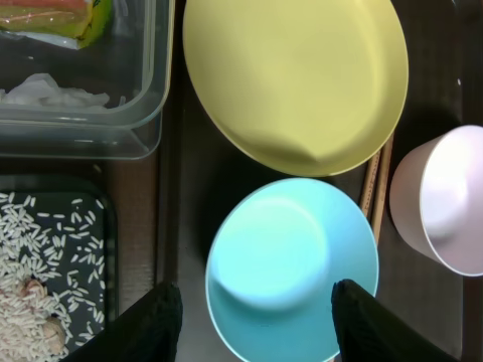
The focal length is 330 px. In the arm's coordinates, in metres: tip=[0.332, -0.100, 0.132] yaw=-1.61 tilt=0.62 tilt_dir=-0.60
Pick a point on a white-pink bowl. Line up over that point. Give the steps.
White-pink bowl: pixel (456, 186)
Going straight down, the gripper lands at: (179, 241)
Offset right in the picture ≈ 0.251 m
Offset up in the picture ≈ 0.045 m
Picture right, in the arm's axes = (cos(yaw), sin(yaw)) = (cos(-1.61), sin(-1.61)) = (-0.039, -0.999)
Picture up, in the arm's axes = (-sin(yaw), cos(yaw)) = (0.999, -0.039)
Move = offset right × picture right + offset up × picture up = 0.251 × (-0.039, -0.999) + 0.045 × (0.999, -0.039) = (0.035, -0.253) m
New position = tip + move = (0.332, -0.100) + (0.035, -0.253) = (0.367, -0.353) m
Distance to move = √(0.035² + (-0.253)²) = 0.255 m
Lined up before moving (within 0.02 m)? 0.255 ≥ 0.02, so no
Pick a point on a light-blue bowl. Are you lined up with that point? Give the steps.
Light-blue bowl: pixel (295, 245)
Going straight down, the gripper lands at: (179, 241)
Offset right in the picture ≈ 0.086 m
Offset up in the picture ≈ -0.005 m
Picture right, in the arm's axes = (cos(yaw), sin(yaw)) = (cos(-1.61), sin(-1.61)) = (-0.039, -0.999)
Picture up, in the arm's axes = (-sin(yaw), cos(yaw)) = (0.999, -0.039)
Move = offset right × picture right + offset up × picture up = 0.086 × (-0.039, -0.999) + (-0.005) × (0.999, -0.039) = (-0.008, -0.086) m
New position = tip + move = (0.332, -0.100) + (-0.008, -0.086) = (0.324, -0.186) m
Distance to move = √((-0.008)² + (-0.086)²) = 0.086 m
Lined up (within 0.02 m)? 0.086 ≥ 0.02, so no
